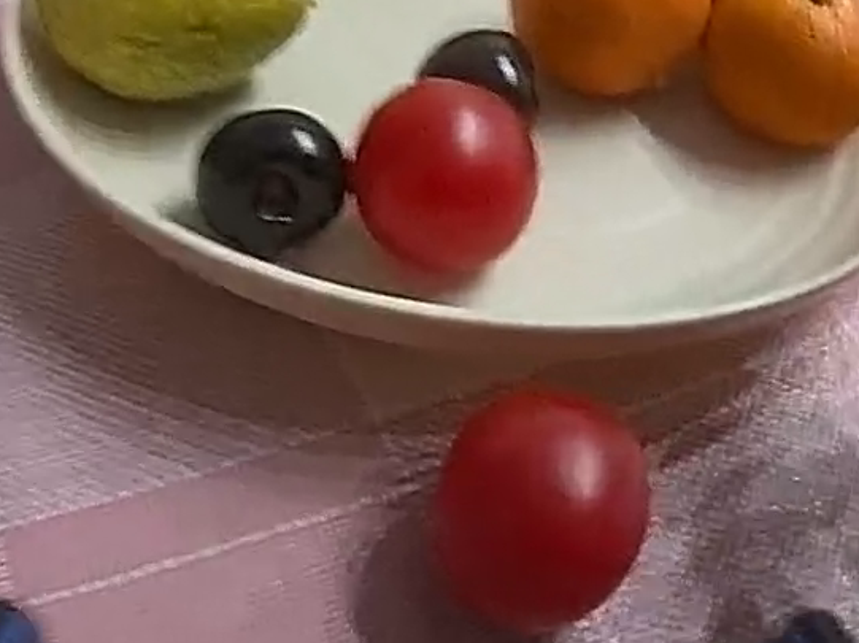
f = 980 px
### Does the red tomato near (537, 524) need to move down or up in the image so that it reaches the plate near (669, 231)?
up

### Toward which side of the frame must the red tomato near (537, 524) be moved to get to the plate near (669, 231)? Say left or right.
right

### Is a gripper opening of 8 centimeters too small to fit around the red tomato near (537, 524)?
No.

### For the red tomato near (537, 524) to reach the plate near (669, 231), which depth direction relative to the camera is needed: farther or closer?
farther

